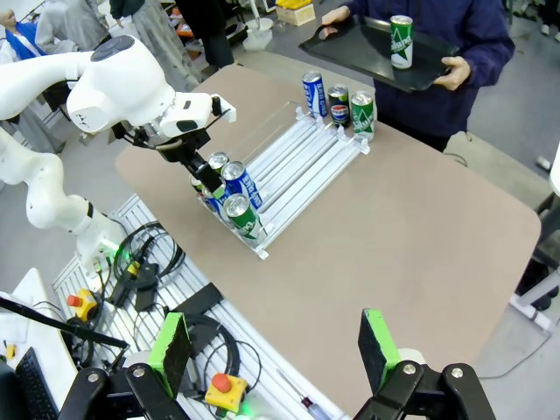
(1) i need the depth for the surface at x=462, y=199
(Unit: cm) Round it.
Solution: 64cm
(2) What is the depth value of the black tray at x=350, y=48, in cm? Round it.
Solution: 72cm
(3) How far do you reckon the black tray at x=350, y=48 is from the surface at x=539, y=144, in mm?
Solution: 1813mm
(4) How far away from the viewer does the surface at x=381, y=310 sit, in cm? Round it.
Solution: 57cm
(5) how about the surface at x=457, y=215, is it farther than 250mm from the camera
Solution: Yes
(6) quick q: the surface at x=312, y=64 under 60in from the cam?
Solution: No
